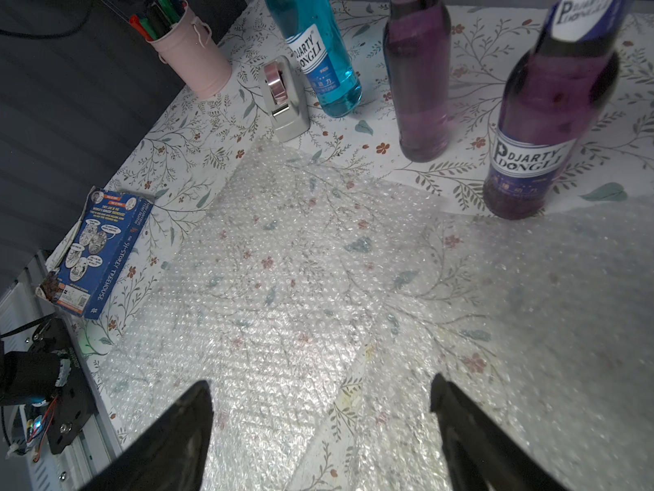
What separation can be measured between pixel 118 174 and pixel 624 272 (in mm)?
766

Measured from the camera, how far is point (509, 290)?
245mm

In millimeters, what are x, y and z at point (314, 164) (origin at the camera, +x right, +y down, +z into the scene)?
(-18, -105, 382)

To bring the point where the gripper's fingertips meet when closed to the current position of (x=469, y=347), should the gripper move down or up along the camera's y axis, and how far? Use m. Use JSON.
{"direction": "down", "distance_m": 0.033}

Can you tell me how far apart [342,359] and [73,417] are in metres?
0.38

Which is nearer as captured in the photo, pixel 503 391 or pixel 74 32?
pixel 503 391

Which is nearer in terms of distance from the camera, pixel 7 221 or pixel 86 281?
pixel 86 281

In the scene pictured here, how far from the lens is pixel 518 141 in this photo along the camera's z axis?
18.0cm

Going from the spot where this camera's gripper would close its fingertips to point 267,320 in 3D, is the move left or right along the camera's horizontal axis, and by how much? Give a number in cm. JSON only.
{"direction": "left", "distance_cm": 7.1}

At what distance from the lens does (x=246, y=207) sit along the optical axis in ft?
1.31

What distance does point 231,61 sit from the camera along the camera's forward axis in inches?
22.02

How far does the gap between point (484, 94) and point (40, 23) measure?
2.196 feet

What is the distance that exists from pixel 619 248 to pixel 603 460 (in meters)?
0.15

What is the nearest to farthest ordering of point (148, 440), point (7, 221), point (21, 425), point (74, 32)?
point (148, 440), point (21, 425), point (74, 32), point (7, 221)

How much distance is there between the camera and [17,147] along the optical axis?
477 mm

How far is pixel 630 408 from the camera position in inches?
7.66

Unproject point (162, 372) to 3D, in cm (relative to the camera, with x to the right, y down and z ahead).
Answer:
(-20.9, 14.9, 35.1)

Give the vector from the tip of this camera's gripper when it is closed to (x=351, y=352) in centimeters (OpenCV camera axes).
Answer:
(2.4, 5.1, 18.1)

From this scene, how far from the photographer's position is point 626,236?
22.8cm

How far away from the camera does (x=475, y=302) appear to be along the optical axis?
0.25 metres

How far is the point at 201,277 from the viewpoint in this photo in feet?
1.26

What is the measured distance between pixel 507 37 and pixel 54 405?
75.2cm

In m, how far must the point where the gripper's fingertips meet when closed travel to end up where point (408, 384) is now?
0.18

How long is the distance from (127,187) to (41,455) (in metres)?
0.40

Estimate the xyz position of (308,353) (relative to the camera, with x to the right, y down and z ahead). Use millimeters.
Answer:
(-19, 106, 292)

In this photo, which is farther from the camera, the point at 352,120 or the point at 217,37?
the point at 217,37

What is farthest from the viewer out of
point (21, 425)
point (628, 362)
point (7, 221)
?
point (7, 221)
